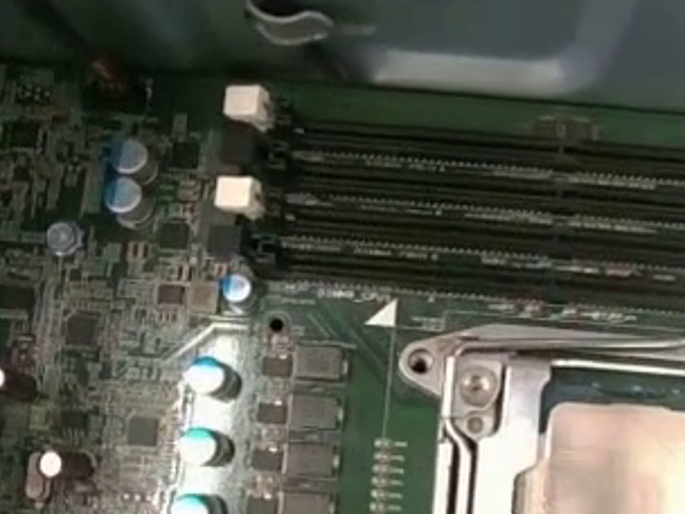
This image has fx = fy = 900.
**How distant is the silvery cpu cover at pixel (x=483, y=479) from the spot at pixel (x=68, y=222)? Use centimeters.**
approximately 10.8 cm

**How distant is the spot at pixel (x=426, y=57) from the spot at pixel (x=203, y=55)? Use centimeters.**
approximately 5.0 cm

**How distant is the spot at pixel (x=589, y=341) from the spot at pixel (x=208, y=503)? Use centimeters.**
approximately 8.7 cm

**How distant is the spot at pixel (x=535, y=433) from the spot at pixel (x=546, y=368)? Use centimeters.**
approximately 1.4 cm

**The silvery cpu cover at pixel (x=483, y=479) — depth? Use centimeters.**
approximately 18.1 cm

